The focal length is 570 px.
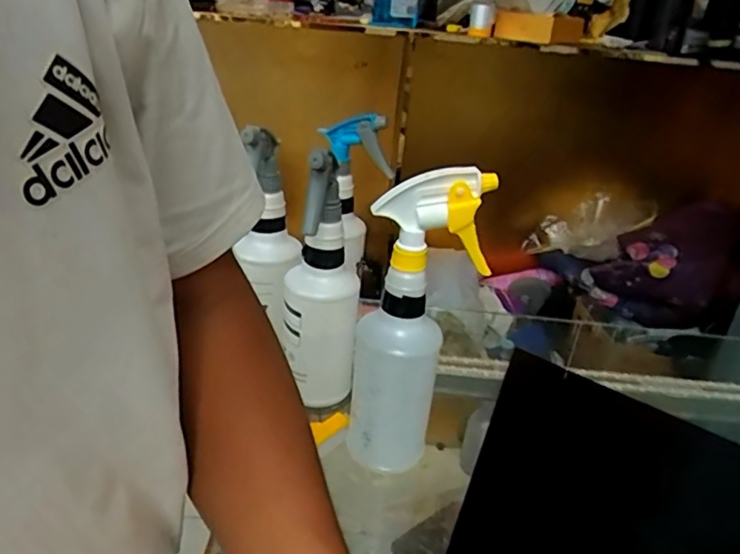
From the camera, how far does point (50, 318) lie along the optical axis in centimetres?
20.0

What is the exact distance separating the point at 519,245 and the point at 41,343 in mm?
2135

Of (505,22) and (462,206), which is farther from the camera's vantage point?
(505,22)

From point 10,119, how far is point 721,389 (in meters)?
0.86

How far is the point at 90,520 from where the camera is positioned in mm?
243

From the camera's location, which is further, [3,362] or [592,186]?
[592,186]

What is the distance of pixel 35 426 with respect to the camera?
21.1 cm

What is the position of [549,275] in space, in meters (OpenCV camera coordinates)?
(0.662, -0.007, 2.105)

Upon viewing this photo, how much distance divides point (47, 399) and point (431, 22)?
1.48 meters

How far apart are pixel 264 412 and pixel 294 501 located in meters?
0.05

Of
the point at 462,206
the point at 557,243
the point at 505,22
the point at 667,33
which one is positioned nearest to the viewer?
the point at 462,206

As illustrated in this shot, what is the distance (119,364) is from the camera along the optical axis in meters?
0.24

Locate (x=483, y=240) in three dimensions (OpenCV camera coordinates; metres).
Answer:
(0.464, -0.150, 2.332)

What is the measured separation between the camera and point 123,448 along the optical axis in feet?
0.85

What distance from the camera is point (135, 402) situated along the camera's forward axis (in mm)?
254

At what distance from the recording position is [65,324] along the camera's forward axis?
20.6 cm

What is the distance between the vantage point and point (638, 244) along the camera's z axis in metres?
1.79

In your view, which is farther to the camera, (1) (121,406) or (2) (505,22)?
(2) (505,22)

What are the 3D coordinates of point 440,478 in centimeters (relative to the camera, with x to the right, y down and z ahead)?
(22.8, 65.9, 186.5)

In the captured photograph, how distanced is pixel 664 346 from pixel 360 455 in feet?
4.20

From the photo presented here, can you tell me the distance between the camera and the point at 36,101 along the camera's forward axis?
182 millimetres

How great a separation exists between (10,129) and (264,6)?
1330mm

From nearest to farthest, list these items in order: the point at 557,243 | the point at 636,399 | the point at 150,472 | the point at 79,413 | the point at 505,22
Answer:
the point at 79,413, the point at 150,472, the point at 636,399, the point at 505,22, the point at 557,243
